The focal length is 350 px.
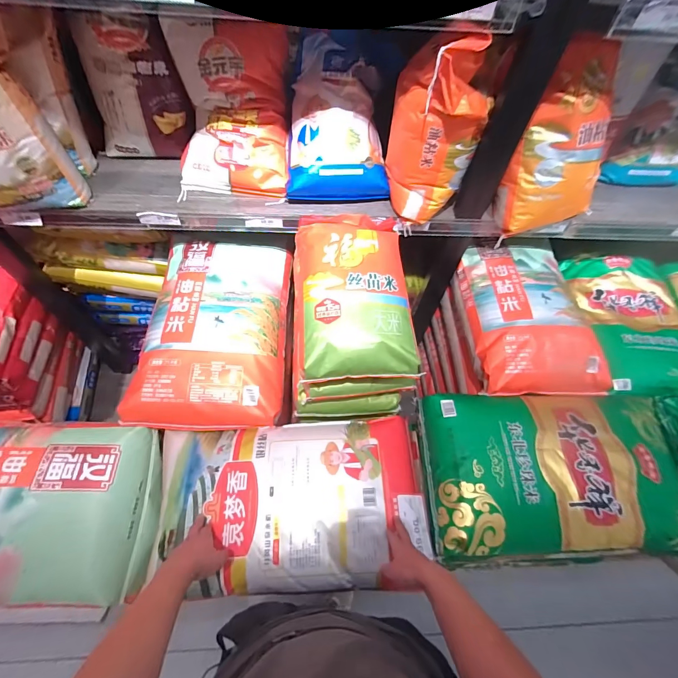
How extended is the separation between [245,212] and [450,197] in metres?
0.534

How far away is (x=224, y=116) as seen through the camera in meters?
0.855

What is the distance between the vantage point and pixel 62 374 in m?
1.336

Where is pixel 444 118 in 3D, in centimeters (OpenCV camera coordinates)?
(21.9, -45.7, 72.1)

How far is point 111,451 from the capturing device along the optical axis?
792 millimetres

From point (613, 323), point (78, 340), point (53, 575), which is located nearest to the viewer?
point (53, 575)

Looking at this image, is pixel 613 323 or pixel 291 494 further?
pixel 613 323

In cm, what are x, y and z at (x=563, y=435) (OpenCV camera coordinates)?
(54.1, 23.2, 83.9)

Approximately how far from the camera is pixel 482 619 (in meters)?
0.469

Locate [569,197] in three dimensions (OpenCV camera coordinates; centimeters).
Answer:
(59.2, -36.4, 89.1)

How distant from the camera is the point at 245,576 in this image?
0.697m

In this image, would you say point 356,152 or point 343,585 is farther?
point 356,152

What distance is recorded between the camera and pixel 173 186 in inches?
36.03

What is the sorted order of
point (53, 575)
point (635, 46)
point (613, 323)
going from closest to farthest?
point (53, 575) → point (635, 46) → point (613, 323)

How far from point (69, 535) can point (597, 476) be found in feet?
3.764

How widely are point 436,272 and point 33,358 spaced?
145.5 cm

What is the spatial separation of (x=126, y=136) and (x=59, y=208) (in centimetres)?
25.6

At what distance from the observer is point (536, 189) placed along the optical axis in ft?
2.772

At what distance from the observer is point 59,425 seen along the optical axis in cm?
83.9

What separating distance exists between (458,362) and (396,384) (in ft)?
1.068

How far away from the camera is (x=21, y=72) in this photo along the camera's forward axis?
75.5 cm

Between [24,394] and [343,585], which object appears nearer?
[343,585]

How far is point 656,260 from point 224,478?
1468 millimetres
